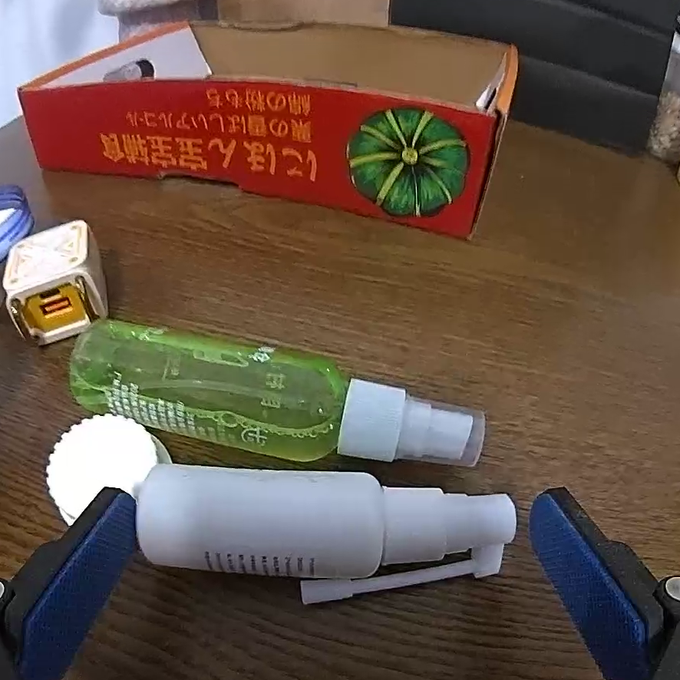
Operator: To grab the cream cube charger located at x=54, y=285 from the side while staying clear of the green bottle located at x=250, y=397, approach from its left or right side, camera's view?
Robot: left
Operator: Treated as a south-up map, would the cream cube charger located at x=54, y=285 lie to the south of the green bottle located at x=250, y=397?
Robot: yes
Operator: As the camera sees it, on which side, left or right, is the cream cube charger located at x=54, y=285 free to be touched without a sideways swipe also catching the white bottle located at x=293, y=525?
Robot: left
